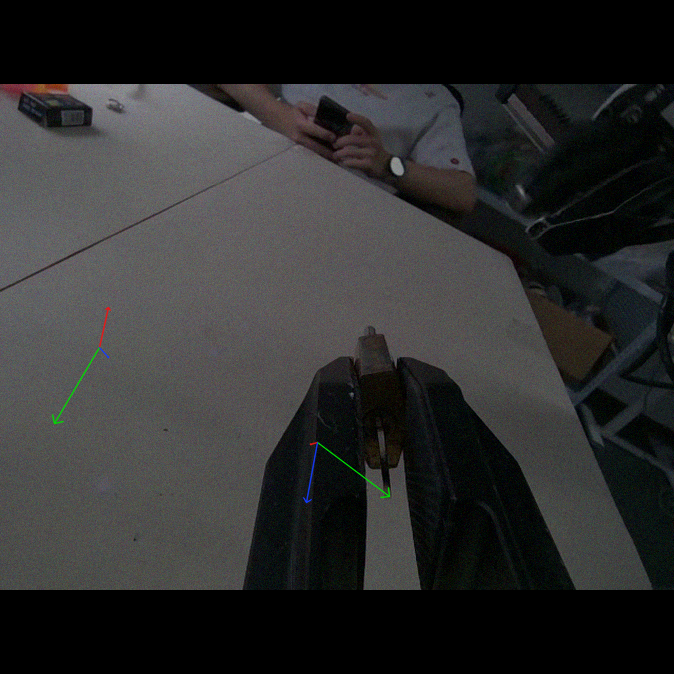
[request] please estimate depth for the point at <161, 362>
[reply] I'd estimate 216 mm.
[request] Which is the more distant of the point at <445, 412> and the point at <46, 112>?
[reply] Probably the point at <46, 112>.
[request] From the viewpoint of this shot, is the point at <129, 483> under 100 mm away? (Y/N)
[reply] N
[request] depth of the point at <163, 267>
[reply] Depth: 277 mm.
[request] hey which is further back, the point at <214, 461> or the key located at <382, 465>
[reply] The point at <214, 461>, it's more distant.
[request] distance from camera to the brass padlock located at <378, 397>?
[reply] The camera is 89 mm from the brass padlock located at <378, 397>.
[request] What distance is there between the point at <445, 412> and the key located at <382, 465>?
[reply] Somewhere around 21 mm.
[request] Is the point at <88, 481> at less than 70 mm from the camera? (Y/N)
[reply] N
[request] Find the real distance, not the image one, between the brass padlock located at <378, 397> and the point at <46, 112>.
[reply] Roughly 415 mm.
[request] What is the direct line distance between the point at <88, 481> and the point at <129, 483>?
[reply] I get 14 mm.
